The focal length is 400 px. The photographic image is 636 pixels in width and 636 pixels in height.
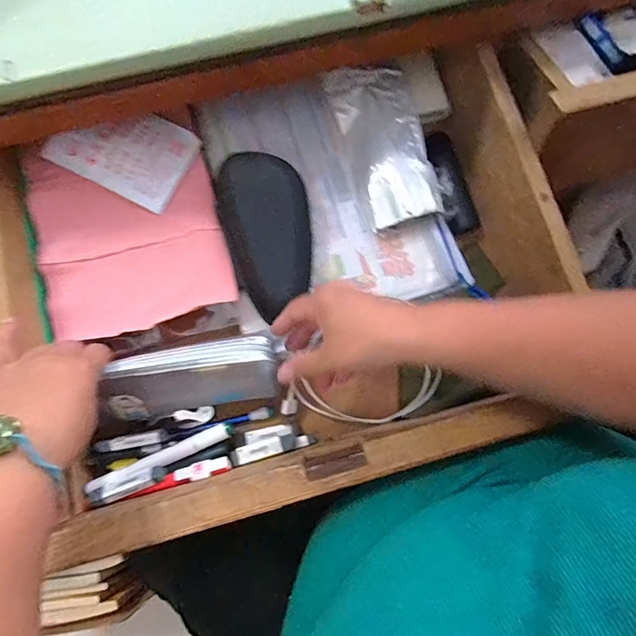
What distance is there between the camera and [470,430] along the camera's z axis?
12.86 inches

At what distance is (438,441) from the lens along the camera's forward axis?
326 mm

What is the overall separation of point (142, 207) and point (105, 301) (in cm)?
10.3

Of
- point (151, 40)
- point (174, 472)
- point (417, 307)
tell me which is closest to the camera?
point (417, 307)

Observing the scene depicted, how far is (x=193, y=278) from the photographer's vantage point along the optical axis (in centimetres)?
41.7

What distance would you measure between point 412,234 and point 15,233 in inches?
15.64

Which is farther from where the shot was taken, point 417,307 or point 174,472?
point 174,472

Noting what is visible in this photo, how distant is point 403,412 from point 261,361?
16.1cm

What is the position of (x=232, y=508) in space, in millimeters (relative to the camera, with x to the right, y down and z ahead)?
(-67, 148, 313)

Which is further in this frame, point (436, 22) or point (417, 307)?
point (436, 22)

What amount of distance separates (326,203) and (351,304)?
0.609 feet

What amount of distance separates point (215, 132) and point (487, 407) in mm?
402

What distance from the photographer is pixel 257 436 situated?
0.406 metres

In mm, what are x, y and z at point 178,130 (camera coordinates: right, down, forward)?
(-149, -200, 429)

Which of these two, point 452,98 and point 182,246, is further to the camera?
point 452,98

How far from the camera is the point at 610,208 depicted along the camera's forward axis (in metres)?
0.546

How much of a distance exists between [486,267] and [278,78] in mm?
321

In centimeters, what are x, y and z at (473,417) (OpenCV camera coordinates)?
(12.8, 8.2, 33.1)

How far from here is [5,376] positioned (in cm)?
28.3

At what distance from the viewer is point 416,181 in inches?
16.81

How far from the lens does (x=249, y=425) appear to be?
0.409 m

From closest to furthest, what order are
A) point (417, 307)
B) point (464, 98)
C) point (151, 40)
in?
1. point (417, 307)
2. point (464, 98)
3. point (151, 40)

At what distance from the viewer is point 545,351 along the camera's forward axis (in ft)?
0.840
